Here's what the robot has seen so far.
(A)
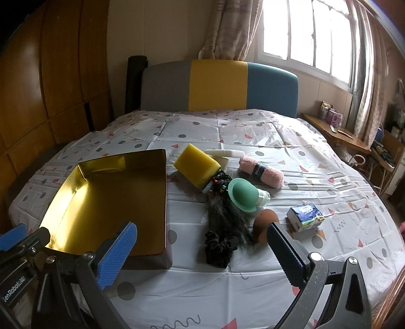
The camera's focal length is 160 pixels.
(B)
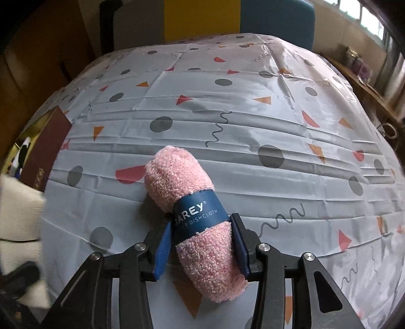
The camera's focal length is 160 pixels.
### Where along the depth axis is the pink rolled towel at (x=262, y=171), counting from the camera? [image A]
about 358 millimeters

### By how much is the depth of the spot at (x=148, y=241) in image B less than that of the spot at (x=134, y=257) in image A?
77 millimeters

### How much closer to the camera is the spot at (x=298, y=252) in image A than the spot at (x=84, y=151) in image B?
108 millimeters

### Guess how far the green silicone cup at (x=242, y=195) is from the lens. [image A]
about 276 millimeters

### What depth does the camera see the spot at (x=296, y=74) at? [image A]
about 935 millimeters

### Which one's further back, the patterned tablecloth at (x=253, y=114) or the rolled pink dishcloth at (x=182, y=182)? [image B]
the patterned tablecloth

